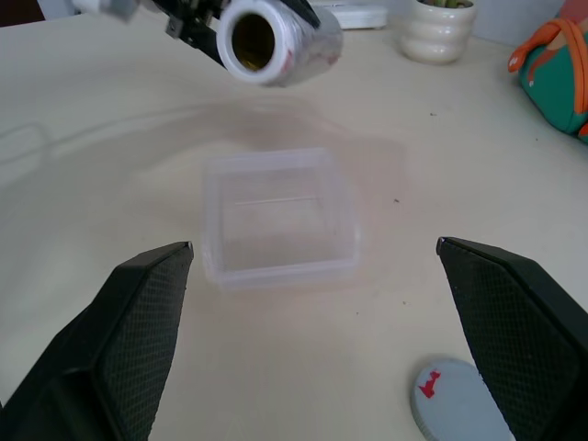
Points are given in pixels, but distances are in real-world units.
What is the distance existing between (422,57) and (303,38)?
0.410 m

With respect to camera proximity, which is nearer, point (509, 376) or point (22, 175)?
point (509, 376)

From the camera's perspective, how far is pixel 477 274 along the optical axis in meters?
0.083

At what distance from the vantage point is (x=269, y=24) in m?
0.231

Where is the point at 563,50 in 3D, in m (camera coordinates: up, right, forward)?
(0.191, 0.309, 0.404)

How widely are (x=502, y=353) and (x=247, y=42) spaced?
218 millimetres

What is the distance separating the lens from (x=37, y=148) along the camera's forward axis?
36.8 cm

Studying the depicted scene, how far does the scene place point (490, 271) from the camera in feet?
0.255

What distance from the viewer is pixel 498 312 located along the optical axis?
7.4 cm

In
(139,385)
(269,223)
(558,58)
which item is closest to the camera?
(139,385)

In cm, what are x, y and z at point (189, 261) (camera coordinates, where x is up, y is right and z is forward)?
(-1.1, -2.7, 10.2)

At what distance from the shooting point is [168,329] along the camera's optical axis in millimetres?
83

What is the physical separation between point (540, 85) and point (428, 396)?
1.398 ft

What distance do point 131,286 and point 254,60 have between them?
0.192 metres

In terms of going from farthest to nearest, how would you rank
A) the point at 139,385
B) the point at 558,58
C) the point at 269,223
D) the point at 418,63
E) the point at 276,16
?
the point at 418,63, the point at 558,58, the point at 269,223, the point at 276,16, the point at 139,385

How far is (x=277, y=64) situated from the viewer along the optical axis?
0.708 feet

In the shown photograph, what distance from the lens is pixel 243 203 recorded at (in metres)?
0.317

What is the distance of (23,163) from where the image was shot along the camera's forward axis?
35.1 centimetres

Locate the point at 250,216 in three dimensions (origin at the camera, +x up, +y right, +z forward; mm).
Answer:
(4, -32, 306)

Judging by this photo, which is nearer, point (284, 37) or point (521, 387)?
point (521, 387)

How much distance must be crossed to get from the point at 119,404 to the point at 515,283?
75 mm

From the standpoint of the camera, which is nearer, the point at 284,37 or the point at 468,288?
the point at 468,288

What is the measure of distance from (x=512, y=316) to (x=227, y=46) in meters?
0.202
